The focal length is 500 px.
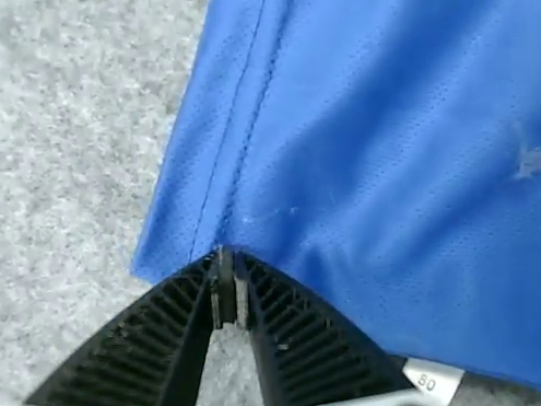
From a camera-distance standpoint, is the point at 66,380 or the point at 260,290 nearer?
the point at 66,380

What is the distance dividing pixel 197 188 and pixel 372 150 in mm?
44

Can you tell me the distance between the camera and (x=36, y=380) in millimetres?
133

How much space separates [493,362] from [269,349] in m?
0.061

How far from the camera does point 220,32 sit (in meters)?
0.121

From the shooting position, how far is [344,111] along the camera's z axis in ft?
0.387

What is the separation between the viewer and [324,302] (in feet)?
0.341

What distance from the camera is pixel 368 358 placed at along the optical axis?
0.294 feet

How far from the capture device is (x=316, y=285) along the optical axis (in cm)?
12.4

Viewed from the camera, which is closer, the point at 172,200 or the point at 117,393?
the point at 117,393

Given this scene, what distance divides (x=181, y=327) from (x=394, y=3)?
0.282 ft

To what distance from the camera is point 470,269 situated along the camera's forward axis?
121 mm

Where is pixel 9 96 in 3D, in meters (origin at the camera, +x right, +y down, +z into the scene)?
(-0.068, -0.028, 0.127)

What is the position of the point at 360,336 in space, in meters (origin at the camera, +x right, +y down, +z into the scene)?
(0.017, 0.025, 0.094)

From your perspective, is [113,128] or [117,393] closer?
[117,393]

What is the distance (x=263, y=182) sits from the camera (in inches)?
4.75

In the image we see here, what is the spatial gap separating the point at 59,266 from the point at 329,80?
0.084 meters

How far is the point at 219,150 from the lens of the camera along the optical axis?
12.2 centimetres

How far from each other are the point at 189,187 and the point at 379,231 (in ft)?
0.157

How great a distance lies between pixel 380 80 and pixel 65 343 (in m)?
0.105

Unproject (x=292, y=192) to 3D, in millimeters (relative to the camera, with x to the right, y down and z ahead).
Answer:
(5, -3, 121)
